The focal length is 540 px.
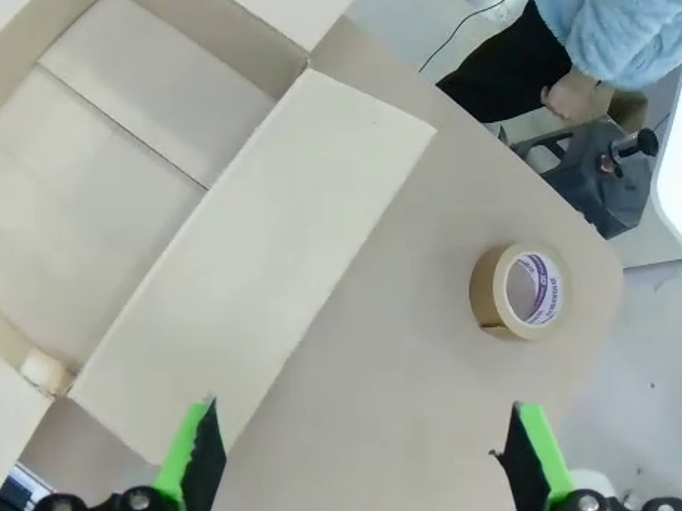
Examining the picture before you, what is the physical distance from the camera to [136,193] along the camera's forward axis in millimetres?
485

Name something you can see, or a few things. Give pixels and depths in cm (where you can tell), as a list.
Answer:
- tape roll (520, 291)
- box (70, 193): 46.5 cm

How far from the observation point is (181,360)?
1.250 feet

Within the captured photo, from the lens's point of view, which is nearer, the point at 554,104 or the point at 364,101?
the point at 364,101

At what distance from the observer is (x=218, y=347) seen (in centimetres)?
38.9

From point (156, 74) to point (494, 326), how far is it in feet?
1.461

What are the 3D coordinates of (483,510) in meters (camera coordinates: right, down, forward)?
(0.166, 0.294, 0.549)

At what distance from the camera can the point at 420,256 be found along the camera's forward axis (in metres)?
0.567

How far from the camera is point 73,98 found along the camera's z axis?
1.563 feet

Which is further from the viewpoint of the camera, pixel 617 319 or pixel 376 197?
pixel 617 319

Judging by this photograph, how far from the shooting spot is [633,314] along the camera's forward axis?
173.7 cm

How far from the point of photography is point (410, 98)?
58.7 centimetres

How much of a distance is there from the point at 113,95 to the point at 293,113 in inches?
8.08

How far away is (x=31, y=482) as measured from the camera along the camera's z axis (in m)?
0.517

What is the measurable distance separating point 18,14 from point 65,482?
439 millimetres

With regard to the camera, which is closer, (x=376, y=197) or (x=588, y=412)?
(x=376, y=197)

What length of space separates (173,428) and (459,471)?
331 millimetres

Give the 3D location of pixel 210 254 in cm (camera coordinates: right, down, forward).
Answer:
(-10.0, -0.1, 39.7)
